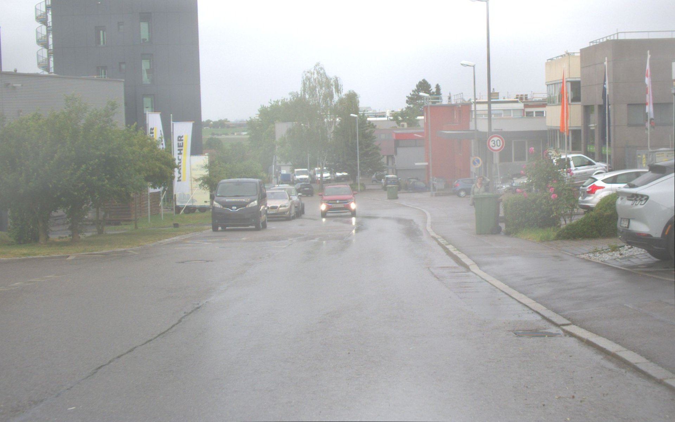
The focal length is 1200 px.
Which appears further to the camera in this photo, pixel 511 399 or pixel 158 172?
pixel 158 172

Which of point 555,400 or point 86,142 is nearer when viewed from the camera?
point 555,400

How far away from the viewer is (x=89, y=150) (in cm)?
3068

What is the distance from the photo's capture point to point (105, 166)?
3069 cm

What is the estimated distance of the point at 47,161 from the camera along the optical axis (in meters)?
30.4

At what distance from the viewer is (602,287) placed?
15511mm

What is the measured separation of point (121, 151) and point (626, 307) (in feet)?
65.0

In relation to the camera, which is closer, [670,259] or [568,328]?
[568,328]

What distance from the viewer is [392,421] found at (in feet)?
25.4

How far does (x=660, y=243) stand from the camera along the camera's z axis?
16.9 m

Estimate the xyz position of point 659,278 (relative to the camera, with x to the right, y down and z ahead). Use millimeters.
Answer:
(4200, 924, 15593)

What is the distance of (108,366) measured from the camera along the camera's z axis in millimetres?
10274

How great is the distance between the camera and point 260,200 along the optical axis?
41.5 metres

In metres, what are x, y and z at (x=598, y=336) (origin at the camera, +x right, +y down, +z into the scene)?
(2.49, 1.21, 11.38)

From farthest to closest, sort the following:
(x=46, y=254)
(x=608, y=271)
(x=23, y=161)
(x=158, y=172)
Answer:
1. (x=158, y=172)
2. (x=23, y=161)
3. (x=46, y=254)
4. (x=608, y=271)

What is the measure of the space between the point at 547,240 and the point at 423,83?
16.4 m

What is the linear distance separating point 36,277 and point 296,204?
35.4 meters

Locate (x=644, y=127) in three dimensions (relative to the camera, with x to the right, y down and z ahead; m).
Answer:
(17.04, -4.32, 66.26)

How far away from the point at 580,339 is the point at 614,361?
1.68m

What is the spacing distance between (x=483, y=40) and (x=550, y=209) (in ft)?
40.5

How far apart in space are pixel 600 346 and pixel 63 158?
21789mm

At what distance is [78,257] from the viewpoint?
2613 cm

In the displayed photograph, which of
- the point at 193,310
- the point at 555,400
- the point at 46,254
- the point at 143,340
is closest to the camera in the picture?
the point at 555,400
